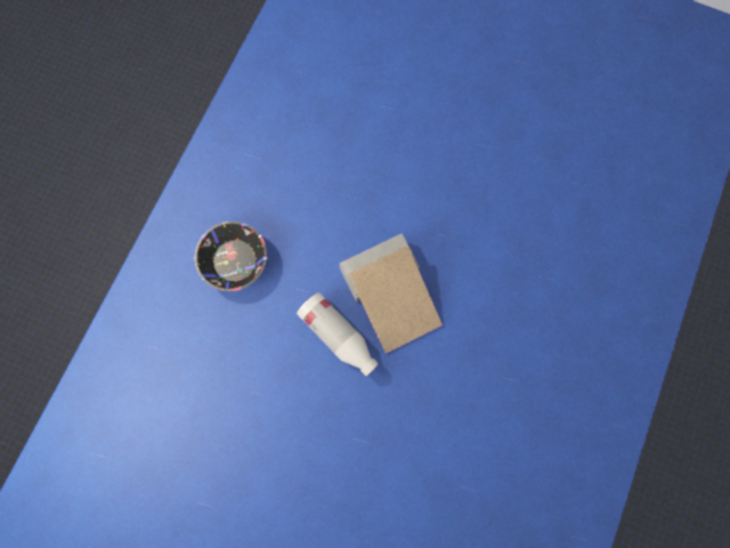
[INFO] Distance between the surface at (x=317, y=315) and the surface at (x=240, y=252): 20 centimeters
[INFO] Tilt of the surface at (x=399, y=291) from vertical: 67 degrees
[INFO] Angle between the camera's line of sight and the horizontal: 77 degrees
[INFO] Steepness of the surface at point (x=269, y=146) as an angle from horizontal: 0 degrees
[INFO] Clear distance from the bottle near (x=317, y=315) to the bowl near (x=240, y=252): 9 centimeters
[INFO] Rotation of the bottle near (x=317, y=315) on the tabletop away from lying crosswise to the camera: 46 degrees
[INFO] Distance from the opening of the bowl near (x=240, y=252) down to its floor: 4 centimeters
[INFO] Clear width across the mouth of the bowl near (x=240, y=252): 12 centimeters
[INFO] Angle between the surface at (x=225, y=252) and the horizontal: 1 degree
